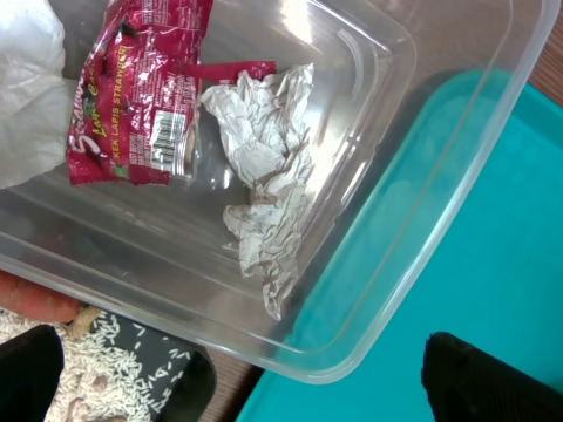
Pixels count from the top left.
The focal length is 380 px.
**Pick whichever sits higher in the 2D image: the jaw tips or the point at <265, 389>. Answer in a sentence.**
In the 2D image, the jaw tips appear higher than the point at <265, 389>.

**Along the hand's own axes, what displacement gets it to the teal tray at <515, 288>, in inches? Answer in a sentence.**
The hand-frame displacement from the fingertips to the teal tray at <515, 288> is 8 inches right, 4 inches down and 6 inches forward.

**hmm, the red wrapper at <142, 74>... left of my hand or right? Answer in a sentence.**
To grasp the red wrapper at <142, 74>, the jaws have to slide left.

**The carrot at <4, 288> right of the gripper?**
no

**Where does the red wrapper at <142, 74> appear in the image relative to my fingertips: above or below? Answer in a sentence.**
In the image, the red wrapper at <142, 74> is above the fingertips.

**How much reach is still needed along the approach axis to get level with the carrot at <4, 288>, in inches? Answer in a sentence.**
Looking down the gripper's axis, the fingertips are behind the carrot at <4, 288> by 4 inches.

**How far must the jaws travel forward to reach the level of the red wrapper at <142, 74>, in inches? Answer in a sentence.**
Projected onto the approach axis, the distance from the fingertips to the red wrapper at <142, 74> comes to 5 inches.

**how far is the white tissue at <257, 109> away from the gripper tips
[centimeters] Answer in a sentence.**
The separation between the fingertips and the white tissue at <257, 109> measures 14 centimeters.

